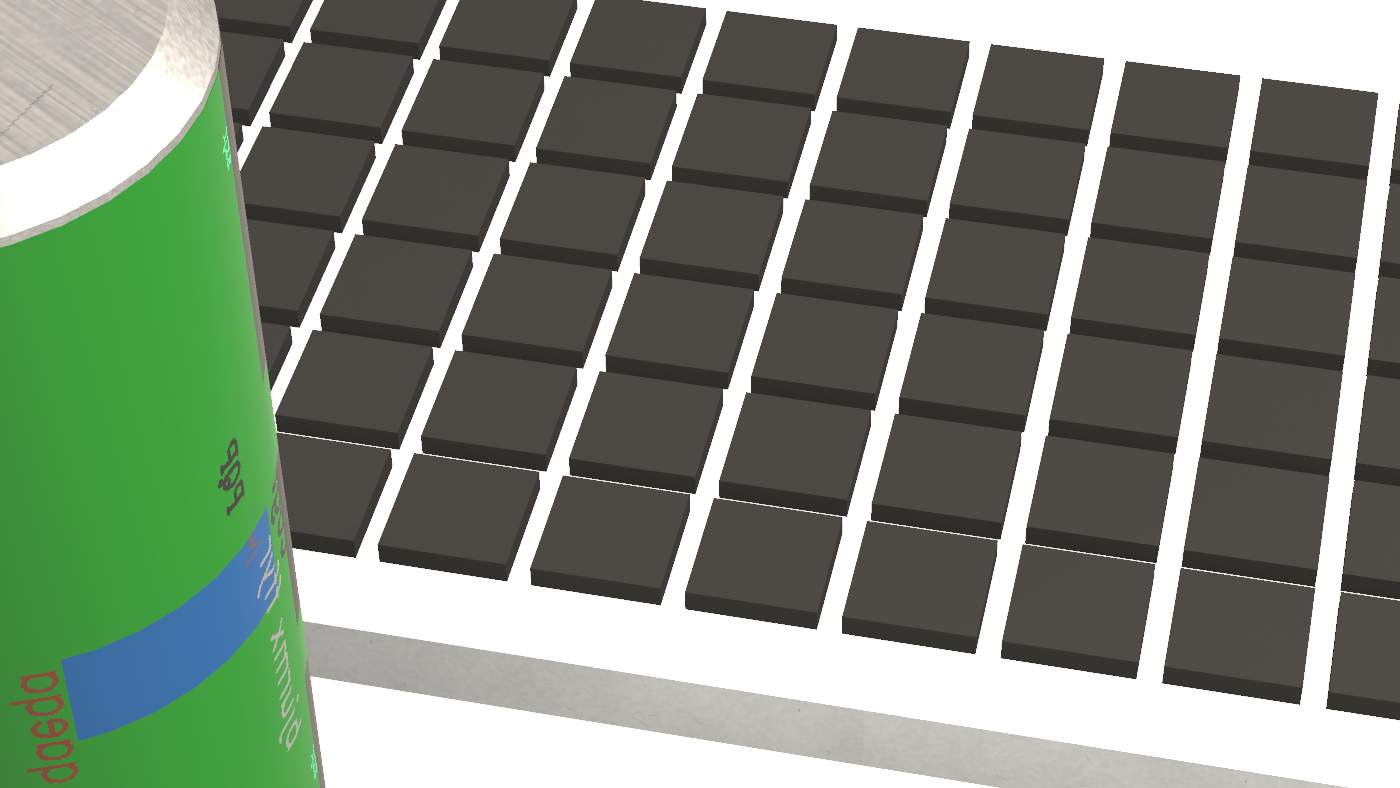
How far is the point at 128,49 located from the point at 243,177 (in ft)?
0.555

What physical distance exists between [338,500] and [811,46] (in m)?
0.107

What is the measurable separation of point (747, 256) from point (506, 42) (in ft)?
0.186

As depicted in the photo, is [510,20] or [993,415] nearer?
[993,415]

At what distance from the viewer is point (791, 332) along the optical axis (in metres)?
0.440

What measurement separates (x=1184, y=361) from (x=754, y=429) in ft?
0.183

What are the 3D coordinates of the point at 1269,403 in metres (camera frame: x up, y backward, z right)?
(-0.001, -0.429, 0.071)

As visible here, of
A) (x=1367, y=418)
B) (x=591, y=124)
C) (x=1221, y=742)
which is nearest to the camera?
(x=1221, y=742)

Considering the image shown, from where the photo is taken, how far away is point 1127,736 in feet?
1.297

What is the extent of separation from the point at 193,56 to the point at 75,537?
4.5cm

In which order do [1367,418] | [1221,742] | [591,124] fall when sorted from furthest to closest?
[591,124], [1367,418], [1221,742]

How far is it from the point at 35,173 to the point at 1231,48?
26.2 centimetres

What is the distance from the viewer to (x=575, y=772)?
410 millimetres

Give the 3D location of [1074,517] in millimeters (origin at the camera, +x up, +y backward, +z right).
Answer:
(-15, -416, 45)

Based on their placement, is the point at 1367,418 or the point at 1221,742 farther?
the point at 1367,418

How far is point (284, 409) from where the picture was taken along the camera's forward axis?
43.1 cm

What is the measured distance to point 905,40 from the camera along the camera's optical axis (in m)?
0.483

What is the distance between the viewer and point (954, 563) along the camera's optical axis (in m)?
0.410

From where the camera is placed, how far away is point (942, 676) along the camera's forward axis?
15.81 inches

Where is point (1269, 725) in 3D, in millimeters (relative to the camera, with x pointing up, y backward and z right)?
(-38, -395, 66)

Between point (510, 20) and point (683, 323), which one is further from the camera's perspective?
point (510, 20)

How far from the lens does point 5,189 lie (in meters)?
0.284

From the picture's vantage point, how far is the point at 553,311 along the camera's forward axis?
1.455ft
